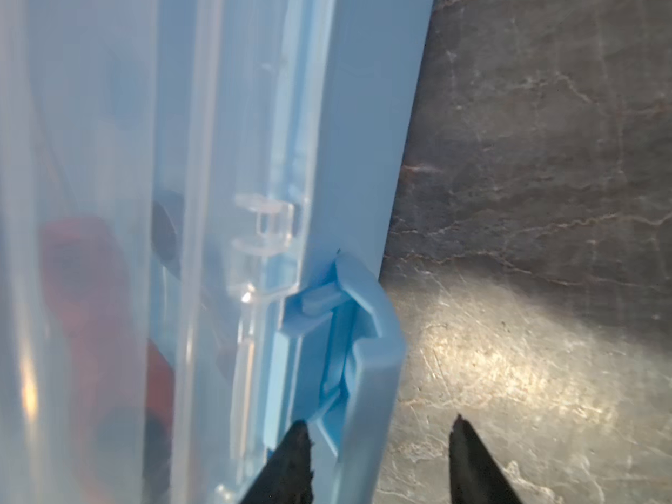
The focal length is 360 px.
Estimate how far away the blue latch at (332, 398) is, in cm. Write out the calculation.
Physical span ≈ 3.4 cm
Opposite edges: (270, 385), (392, 411)
Apparent span = √((392 − 270)² + (411 − 385)²) = 125 px
Depth = focal length × physical span / apparent span = 360 × 3.4 / 125 = 9.8 cm
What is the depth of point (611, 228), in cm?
11.3
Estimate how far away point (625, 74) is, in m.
0.105
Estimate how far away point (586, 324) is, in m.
0.121
